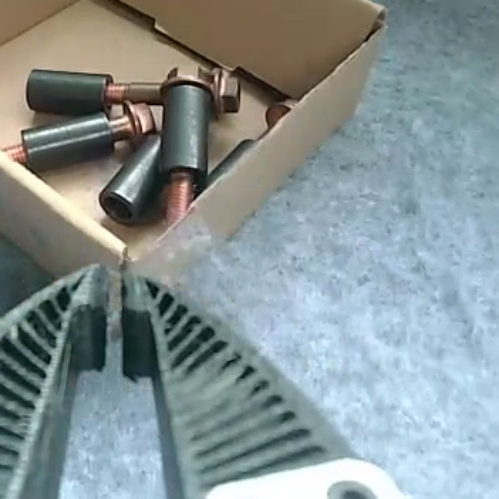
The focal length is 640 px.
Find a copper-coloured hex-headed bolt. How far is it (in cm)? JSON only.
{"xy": [80, 140], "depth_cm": 24.8}
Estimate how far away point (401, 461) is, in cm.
19.1
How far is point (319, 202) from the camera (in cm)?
25.4
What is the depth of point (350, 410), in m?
0.201
